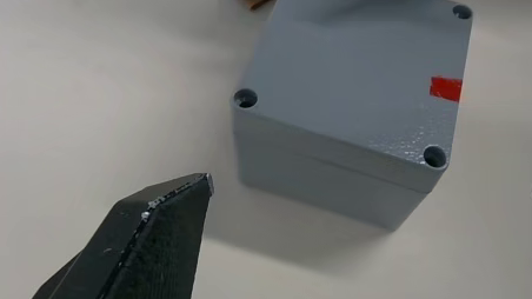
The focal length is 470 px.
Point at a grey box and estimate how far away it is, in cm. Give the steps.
Location: (344, 120)
Edge pixels: (252, 63), (455, 125)
Size in pixels = sqrt((455 - 252)^2 + (125 - 63)^2) = 212 px
Physical size ≈ 6.9 cm
Distance = focal length * physical size / size in pixels = 470 * 6.9 / 212 = 15.3 cm
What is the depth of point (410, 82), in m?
0.16
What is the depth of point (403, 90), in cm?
15.7
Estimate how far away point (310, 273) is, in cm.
18.3
